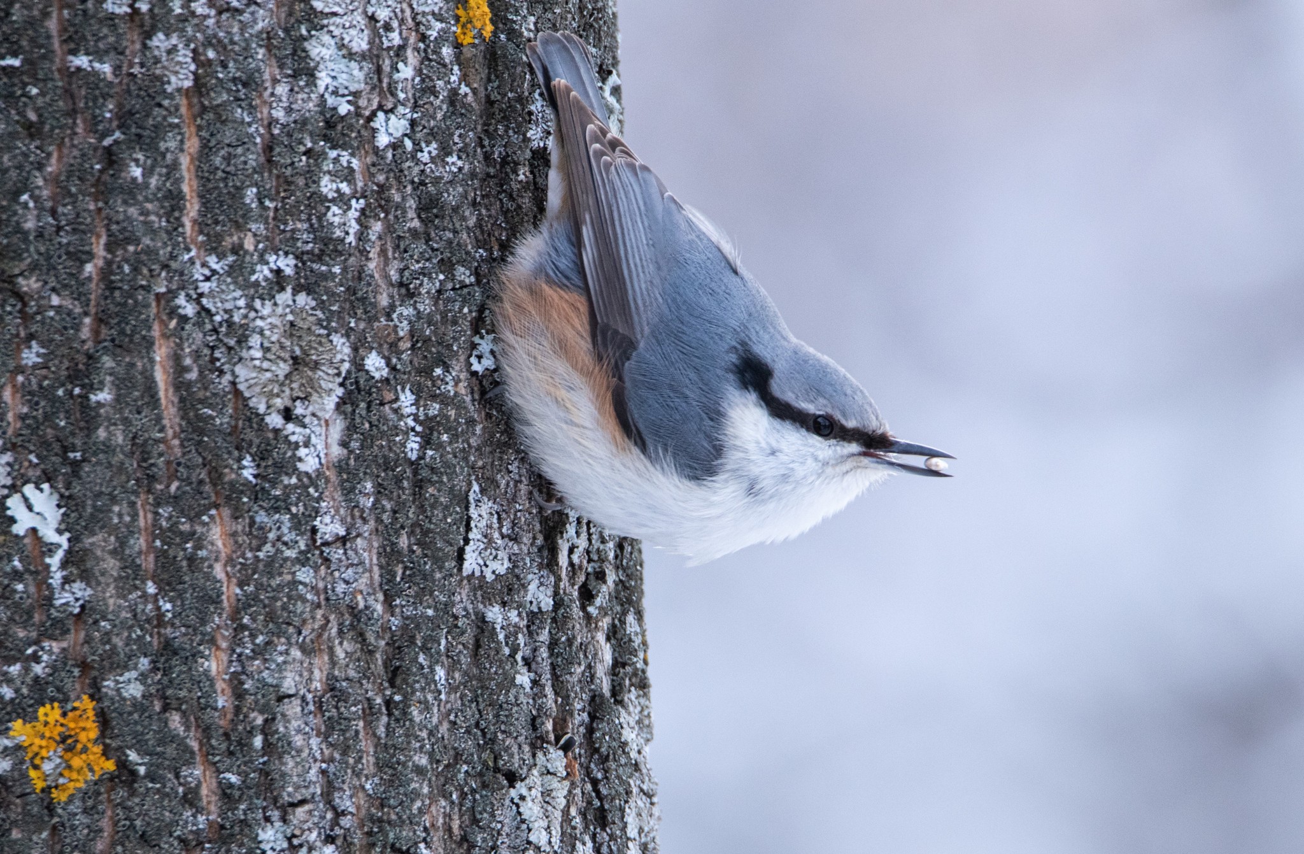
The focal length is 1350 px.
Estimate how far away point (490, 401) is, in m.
0.265
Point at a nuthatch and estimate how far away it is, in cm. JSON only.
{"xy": [668, 357], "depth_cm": 29.0}
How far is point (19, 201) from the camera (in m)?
0.215
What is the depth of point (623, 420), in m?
0.287
